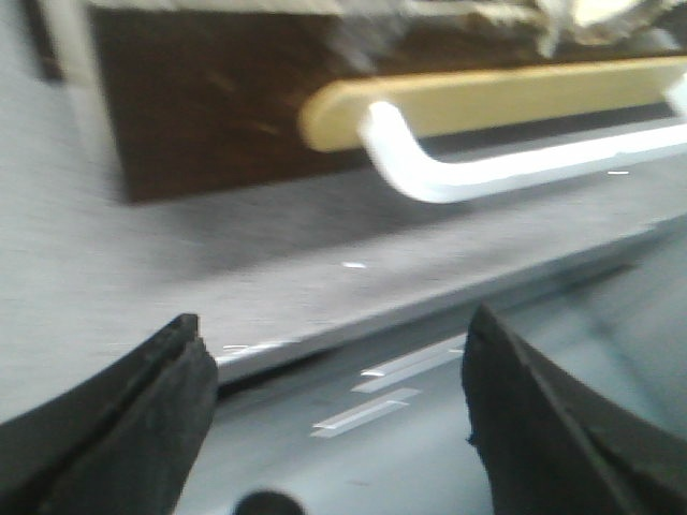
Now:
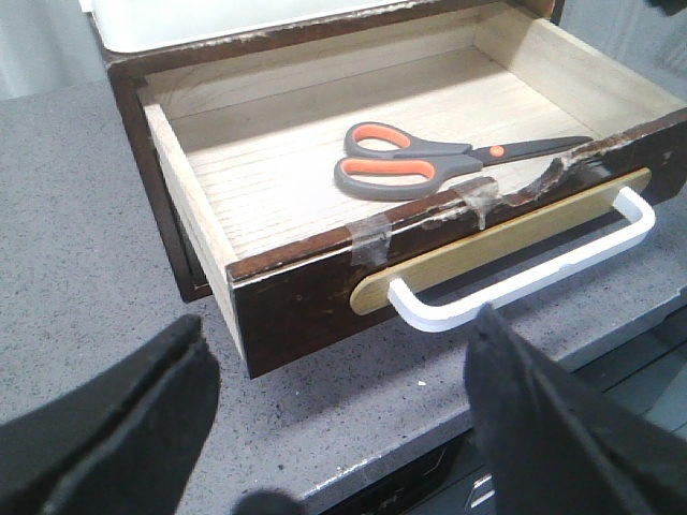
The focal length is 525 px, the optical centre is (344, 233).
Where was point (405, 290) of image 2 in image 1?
[398, 126]
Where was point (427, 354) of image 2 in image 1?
[367, 232]
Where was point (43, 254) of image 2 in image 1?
out of view
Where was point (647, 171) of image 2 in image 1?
out of view
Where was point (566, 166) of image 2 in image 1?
[668, 4]
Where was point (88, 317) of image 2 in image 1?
out of view
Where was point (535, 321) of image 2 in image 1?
[497, 221]
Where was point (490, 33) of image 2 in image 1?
out of view
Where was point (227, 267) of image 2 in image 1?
out of view
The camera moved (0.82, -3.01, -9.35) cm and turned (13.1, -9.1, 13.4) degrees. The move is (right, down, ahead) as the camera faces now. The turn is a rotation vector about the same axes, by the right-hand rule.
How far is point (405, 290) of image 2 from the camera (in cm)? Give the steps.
Match in image 1: (398, 126)
Lens distortion: small
Without the rotation = (398, 126) rotated by (-13.1, 9.1, -13.4) degrees = (469, 226)
Shift in x = 469 − 405 = 64 px
Pixels from centre = 469 − 344 = 125 px
Depth = (focal length × move right − pixels from centre × move ahead) ÷ shift = (525 × 0.82 − 125 × (-9.35)) ÷ 64 = (430.5 − (-1168.75)) ÷ 64 = 1599.25 ÷ 64 = 25.0 cm
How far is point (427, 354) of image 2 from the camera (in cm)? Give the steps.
Match in image 1: (367, 232)
Lens distortion: small
Without the rotation = (367, 232) rotated by (-13.1, 9.1, -13.4) degrees = (467, 339)
Shift in x = 467 − 427 = 40 px
Pixels from centre = 467 − 344 = 123 px
Depth = (focal length × move right − pixels from centre × move ahead) ÷ shift = (525 × 0.82 − 123 × (-9.35)) ÷ 40 = (430.5 − (-1150.05)) ÷ 40 = 1580.55 ÷ 40 = 39.5 cm
